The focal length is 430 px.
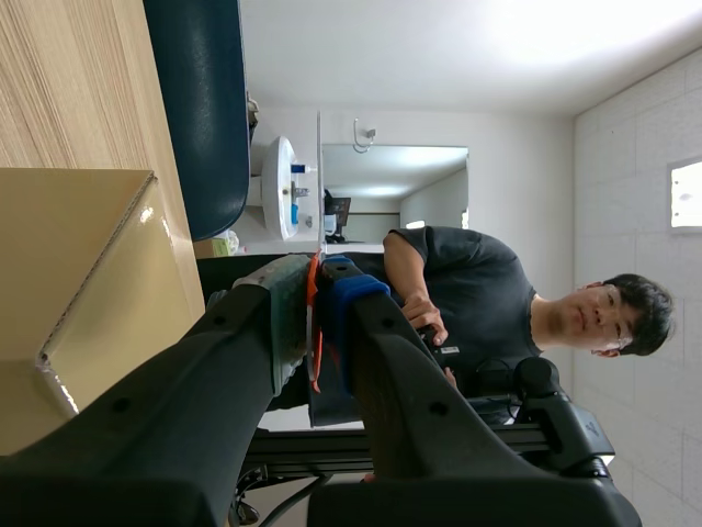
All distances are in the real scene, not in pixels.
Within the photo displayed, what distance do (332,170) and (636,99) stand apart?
67.97 inches

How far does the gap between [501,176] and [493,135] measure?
0.25 meters

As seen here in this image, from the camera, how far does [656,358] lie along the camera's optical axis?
2028mm

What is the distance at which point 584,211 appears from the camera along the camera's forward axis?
8.336ft

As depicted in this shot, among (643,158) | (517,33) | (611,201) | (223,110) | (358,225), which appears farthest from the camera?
(358,225)

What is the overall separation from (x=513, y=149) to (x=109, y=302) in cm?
276.2

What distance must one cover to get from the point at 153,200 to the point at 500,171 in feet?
8.75

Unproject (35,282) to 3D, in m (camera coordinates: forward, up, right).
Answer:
(0.118, -0.006, -0.089)

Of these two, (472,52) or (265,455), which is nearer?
(265,455)

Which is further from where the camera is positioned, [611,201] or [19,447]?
[611,201]

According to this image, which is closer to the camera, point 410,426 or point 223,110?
point 410,426

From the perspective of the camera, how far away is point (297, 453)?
818mm

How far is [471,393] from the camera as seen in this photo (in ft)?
3.33

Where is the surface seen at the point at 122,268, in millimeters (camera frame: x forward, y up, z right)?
(140, -3, -77)

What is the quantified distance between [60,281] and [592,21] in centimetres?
202.6

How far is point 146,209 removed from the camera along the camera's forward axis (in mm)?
160

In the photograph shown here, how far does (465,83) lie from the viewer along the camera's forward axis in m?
2.20

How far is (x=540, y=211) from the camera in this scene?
262.4 cm

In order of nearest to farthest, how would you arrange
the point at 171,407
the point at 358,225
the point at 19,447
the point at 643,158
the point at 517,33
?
1. the point at 171,407
2. the point at 19,447
3. the point at 517,33
4. the point at 643,158
5. the point at 358,225

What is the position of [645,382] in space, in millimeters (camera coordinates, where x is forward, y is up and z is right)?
(2098, -604, 1424)

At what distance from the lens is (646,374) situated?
2090 mm

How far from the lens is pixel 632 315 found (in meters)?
0.92

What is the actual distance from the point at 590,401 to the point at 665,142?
4.850 ft
